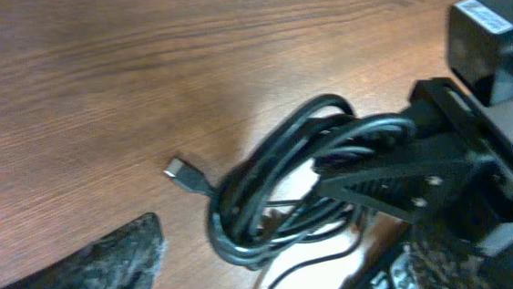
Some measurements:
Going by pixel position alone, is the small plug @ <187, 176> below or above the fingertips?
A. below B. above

B. above

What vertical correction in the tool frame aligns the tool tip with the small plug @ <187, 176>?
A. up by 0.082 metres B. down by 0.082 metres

B. down by 0.082 metres

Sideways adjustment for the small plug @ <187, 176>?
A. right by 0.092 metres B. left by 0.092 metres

B. left by 0.092 metres

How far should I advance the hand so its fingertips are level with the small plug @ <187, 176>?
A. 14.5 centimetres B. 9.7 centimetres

A. 14.5 centimetres

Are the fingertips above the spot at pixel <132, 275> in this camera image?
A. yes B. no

A. yes

